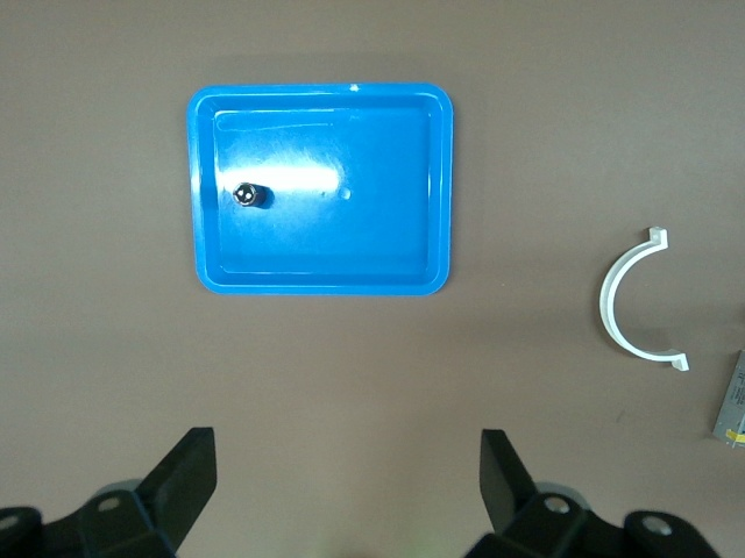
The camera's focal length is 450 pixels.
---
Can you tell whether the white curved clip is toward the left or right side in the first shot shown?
Right.
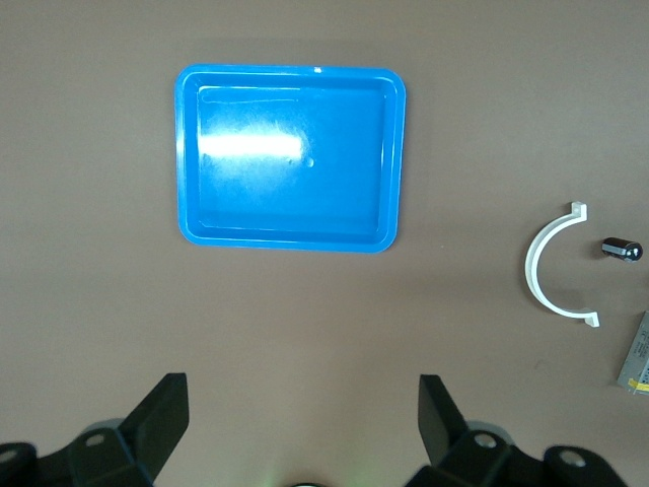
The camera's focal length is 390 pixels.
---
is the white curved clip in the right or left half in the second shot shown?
Right.
